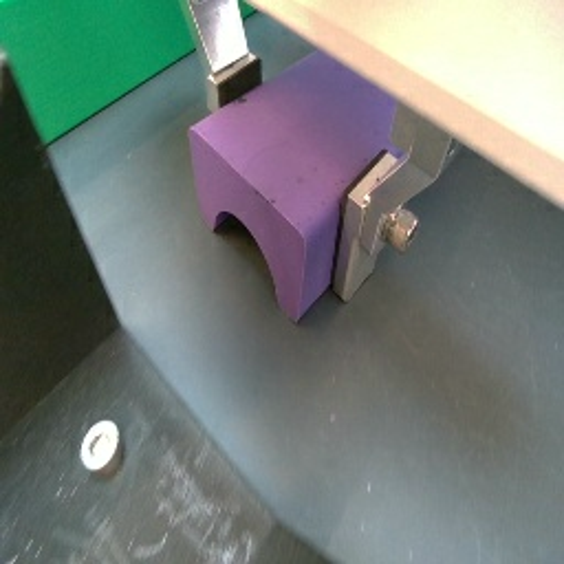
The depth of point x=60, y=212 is 8 cm.
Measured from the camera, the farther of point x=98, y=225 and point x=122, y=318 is point x=98, y=225.
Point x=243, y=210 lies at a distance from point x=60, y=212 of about 6 cm.
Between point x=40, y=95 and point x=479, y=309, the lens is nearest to point x=479, y=309.
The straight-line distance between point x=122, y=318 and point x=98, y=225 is 4 cm.
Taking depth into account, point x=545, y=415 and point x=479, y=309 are 3 cm apart.
